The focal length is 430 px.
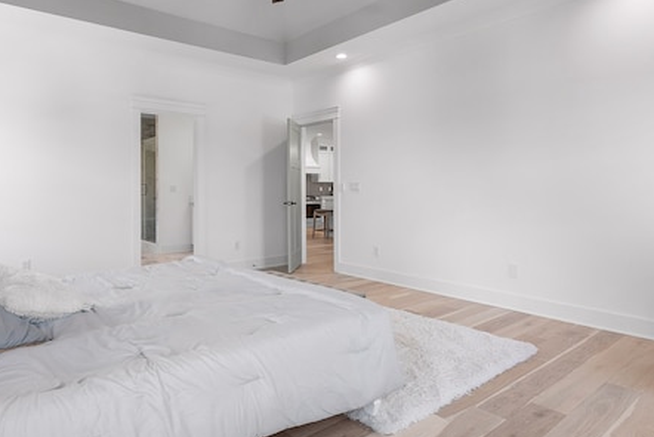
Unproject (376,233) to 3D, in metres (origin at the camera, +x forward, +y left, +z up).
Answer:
(5.31, -0.59, -0.17)

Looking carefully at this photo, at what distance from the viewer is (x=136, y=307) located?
6.75 ft

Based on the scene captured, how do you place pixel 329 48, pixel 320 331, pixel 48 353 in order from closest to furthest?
1. pixel 48 353
2. pixel 320 331
3. pixel 329 48

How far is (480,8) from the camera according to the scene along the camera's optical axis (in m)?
3.91

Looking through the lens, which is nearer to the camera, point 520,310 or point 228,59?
point 520,310

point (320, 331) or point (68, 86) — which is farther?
point (68, 86)

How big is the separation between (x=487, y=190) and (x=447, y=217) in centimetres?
51

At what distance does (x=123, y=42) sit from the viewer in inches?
176

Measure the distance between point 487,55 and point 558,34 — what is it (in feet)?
2.05

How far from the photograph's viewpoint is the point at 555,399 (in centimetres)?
245

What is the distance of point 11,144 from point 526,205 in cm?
491

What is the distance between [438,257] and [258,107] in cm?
314

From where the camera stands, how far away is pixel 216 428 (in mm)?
1499

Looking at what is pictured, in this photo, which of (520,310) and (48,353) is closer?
(48,353)

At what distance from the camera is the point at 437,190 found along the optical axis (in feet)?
15.4

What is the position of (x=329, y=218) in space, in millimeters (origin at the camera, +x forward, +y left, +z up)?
(9358, -26, 19)

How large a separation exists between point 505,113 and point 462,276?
164 cm

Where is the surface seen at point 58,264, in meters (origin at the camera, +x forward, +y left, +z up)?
(4.34, 2.77, -0.47)

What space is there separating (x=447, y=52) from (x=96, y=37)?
3.68 metres

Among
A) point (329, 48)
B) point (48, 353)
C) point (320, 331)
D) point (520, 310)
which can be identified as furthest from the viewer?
point (329, 48)

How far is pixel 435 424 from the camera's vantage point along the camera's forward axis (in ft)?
7.13

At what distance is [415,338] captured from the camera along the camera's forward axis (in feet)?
10.5

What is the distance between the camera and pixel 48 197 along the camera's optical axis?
167 inches
